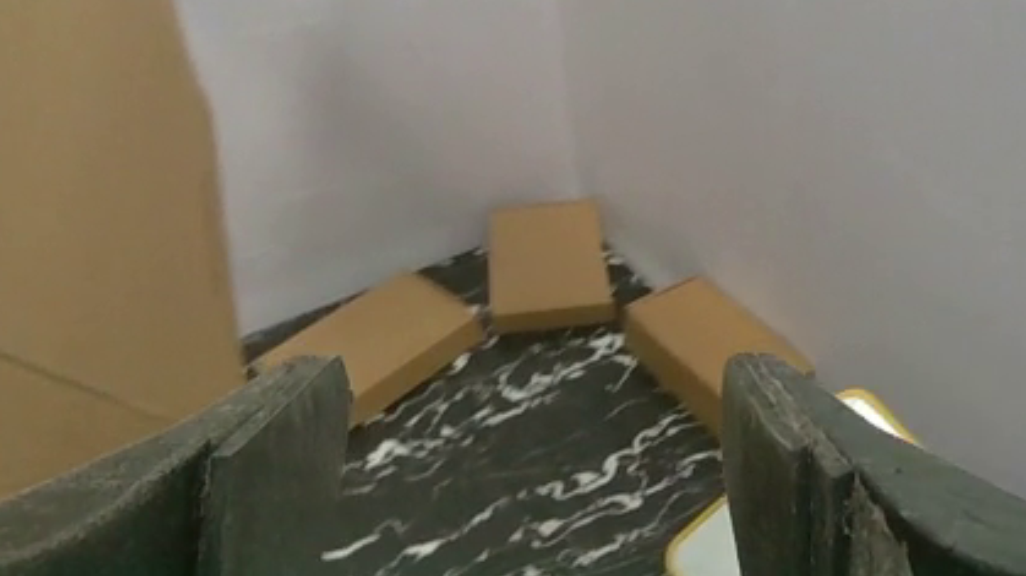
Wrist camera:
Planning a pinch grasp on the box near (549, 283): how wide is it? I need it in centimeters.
12.8 cm
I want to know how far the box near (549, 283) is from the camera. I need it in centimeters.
107.0 cm
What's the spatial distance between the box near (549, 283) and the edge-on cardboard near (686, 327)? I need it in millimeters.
179 mm
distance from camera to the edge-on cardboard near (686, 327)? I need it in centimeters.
96.7 cm
